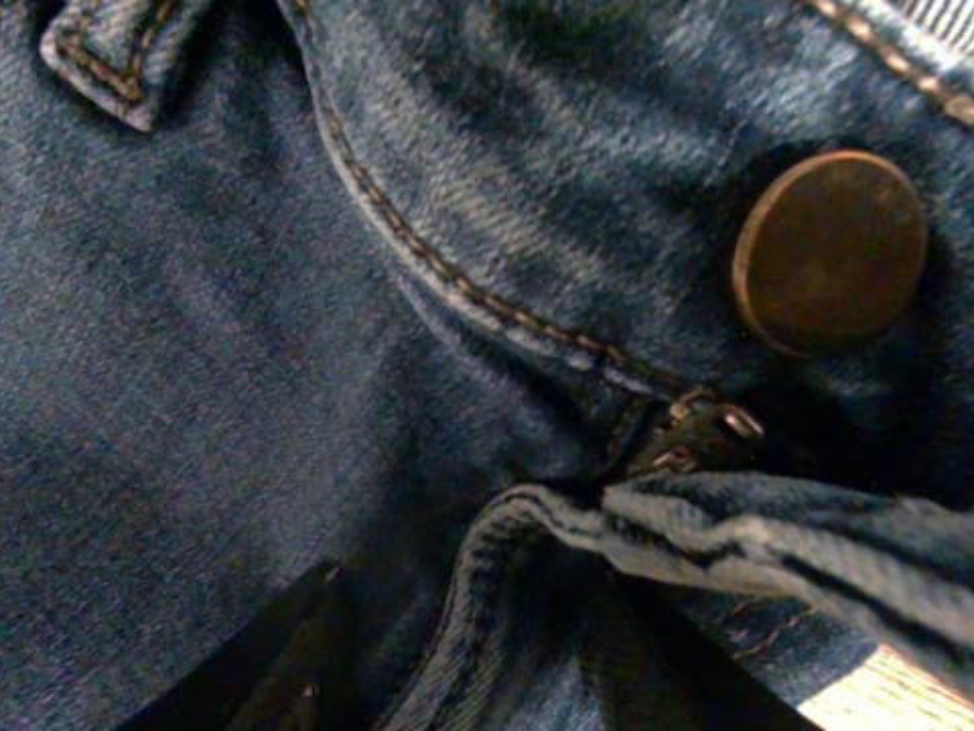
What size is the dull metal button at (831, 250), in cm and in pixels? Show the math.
Actual span ≈ 2.5 cm
Endpoints: (791, 352), (870, 154)
Apparent span = √((870 − 791)² + (352 − 154)²) = 213 px
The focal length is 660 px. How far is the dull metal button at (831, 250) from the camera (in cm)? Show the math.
Depth = focal length × actual span ÷ apparent span = 660 × 2.5 ÷ 213 = 7.7 cm
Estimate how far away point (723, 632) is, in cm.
8.6
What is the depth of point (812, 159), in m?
0.080
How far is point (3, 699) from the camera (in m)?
0.099
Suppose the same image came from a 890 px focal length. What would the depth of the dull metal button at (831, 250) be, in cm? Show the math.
Depth = focal length × actual span ÷ apparent span = 890 × 2.5 ÷ 213 = 10.4 cm
